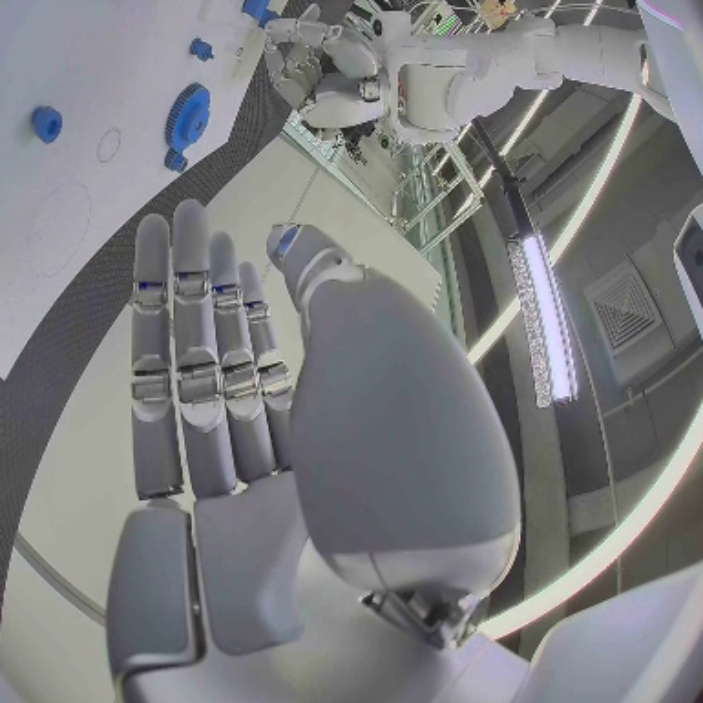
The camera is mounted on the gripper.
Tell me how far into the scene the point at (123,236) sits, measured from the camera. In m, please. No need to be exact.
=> The camera is 0.19 meters from the point at (123,236).
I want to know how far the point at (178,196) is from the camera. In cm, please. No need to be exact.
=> Approximately 27 centimeters.
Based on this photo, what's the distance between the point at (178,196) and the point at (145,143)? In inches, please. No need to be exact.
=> 6 inches
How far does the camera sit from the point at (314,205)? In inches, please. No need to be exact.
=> 49 inches or so.
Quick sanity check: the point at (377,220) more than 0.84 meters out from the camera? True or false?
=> true
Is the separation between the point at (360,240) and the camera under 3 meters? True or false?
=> true
